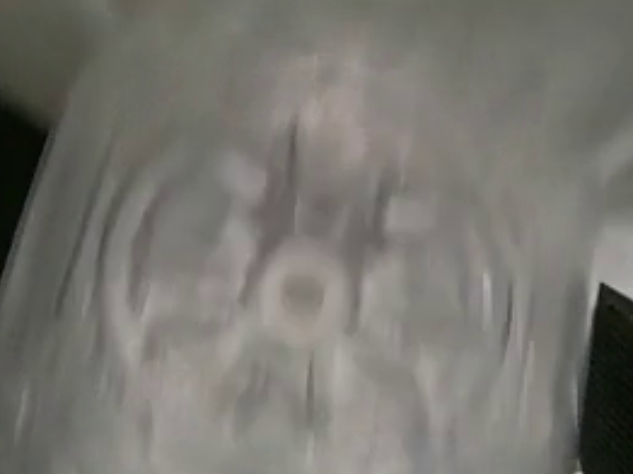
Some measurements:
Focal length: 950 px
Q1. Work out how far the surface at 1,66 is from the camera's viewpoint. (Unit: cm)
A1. 14

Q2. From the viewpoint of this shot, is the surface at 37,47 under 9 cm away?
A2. no

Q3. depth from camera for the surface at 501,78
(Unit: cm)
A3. 11

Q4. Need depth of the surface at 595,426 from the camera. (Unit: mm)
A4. 125

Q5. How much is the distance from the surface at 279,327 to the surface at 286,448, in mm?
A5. 15

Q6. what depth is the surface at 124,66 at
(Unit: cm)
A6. 12

